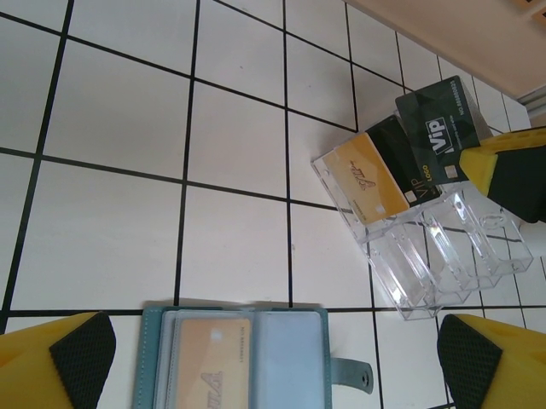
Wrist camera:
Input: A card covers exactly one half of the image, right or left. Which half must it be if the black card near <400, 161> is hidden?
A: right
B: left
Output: A
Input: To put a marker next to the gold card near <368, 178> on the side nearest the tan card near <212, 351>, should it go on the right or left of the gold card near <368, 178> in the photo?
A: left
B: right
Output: A
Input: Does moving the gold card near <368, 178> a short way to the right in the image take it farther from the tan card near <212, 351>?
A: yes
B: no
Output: A
